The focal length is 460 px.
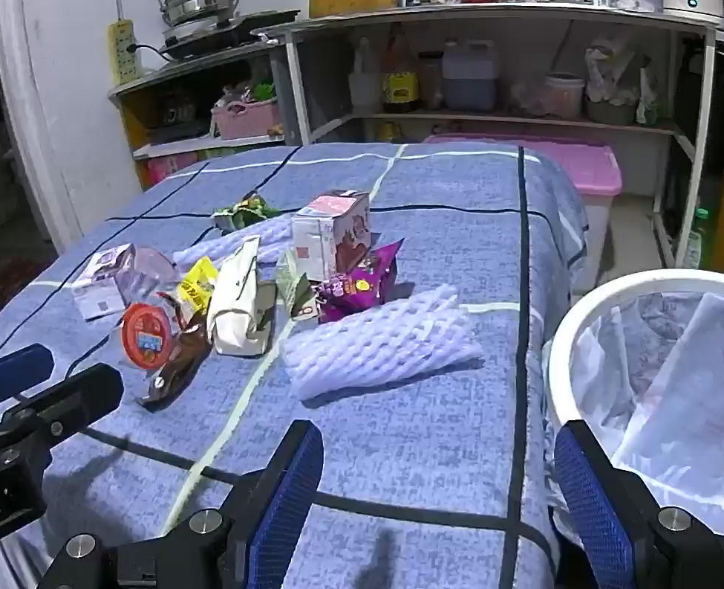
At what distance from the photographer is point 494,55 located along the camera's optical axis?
3.708 feet

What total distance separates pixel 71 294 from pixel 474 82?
3.777 feet

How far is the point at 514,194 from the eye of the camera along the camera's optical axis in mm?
440

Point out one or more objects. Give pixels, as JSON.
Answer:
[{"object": "foam net", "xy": [383, 348]}]

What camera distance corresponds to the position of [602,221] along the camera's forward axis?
93.6cm

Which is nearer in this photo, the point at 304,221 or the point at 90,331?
the point at 304,221

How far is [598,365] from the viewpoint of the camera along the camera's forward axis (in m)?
0.279

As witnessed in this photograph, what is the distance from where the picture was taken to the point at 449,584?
0.157 meters

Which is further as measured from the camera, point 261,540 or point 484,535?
point 484,535

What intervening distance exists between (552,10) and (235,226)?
83.4cm

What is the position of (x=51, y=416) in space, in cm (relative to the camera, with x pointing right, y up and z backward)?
(-10.8, -3.9, -12.6)

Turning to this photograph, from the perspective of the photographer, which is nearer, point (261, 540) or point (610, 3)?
point (261, 540)

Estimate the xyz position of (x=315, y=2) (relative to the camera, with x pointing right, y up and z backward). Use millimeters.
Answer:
(-188, 956, -1288)

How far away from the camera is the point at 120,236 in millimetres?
526

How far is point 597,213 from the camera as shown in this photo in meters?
0.927

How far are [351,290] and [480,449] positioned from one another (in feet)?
0.398

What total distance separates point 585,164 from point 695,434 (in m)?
0.853

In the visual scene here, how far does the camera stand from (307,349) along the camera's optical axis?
247 mm
